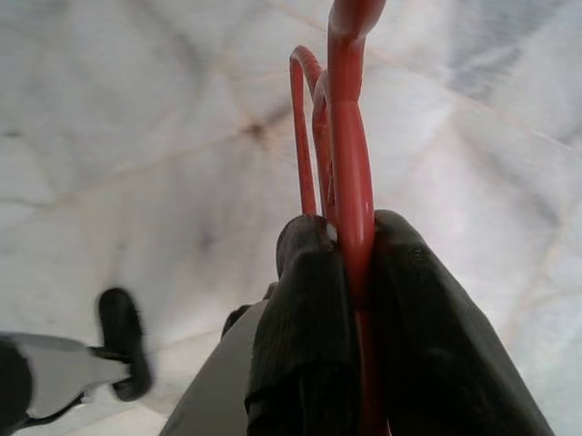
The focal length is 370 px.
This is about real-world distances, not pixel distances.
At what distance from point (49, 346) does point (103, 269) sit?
0.919 ft

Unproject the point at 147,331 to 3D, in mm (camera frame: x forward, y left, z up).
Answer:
(653, 261, -215)

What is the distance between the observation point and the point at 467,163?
64.5 centimetres

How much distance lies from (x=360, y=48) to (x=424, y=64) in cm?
65.7

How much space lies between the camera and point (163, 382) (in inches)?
25.42

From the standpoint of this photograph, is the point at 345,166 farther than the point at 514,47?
No

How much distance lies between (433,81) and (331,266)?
2.227ft

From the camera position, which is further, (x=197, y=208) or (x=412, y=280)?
(x=197, y=208)

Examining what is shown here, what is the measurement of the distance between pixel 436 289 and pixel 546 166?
72.1cm

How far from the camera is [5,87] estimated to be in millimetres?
793

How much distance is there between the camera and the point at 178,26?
2.214 feet

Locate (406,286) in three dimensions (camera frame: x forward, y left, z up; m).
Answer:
(0.063, -0.019, -0.013)

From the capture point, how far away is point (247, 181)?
25.75 inches

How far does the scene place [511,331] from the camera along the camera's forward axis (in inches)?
24.87

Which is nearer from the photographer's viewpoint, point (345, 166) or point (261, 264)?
point (345, 166)

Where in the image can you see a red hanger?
(350,136)

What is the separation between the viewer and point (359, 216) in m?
0.08

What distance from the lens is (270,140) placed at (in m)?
0.66
